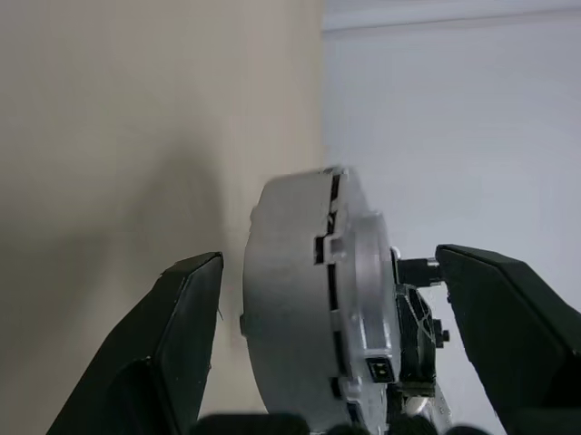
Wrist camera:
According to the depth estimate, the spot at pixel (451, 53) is 84 centimeters from the camera.
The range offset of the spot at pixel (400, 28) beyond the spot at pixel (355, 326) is 75 centimeters.
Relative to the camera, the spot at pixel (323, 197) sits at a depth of 11 centimeters.
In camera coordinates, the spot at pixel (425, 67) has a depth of 84 centimeters.
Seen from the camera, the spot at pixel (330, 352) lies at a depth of 9 centimeters.
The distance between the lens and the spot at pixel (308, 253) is 9 centimeters.
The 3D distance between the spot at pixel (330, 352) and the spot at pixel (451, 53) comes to 93 centimeters.
